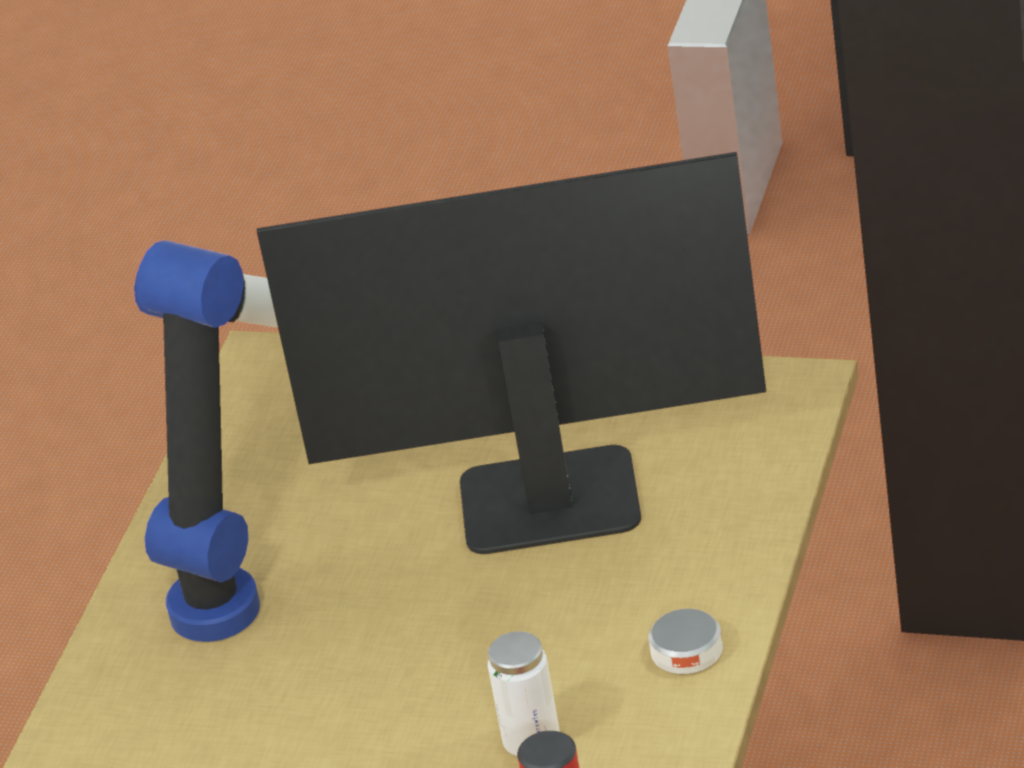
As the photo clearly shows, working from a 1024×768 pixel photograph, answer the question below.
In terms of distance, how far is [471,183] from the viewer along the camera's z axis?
6806 millimetres

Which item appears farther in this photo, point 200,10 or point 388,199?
point 200,10

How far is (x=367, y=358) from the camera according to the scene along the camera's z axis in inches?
171.56

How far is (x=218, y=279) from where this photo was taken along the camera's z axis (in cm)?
419.9

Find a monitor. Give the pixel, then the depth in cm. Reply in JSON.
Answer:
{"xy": [520, 331], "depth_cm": 433.5}

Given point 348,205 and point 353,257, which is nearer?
point 353,257

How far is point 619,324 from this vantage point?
4355 mm

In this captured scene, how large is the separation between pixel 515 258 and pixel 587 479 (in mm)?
371

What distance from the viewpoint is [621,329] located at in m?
4.36

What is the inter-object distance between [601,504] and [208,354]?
1.828 ft

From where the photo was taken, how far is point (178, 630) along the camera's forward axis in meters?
4.40

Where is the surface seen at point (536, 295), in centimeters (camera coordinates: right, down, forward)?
(2.9, -10.6, 432.1)

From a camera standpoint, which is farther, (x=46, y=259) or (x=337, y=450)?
(x=46, y=259)

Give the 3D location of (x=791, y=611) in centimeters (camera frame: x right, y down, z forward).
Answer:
(44.3, 36.1, 571.3)

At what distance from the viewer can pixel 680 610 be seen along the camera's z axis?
4264 mm

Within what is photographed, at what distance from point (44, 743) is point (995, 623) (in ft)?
6.00

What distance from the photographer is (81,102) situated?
7235mm

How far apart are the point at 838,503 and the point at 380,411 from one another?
5.454 ft
